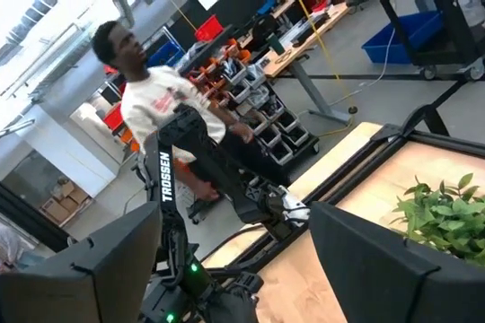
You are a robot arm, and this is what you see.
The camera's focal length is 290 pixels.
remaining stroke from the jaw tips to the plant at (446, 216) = 21.2 centimeters
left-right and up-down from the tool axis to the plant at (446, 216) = right by 28.6 centimeters, down by 13.0 centimeters
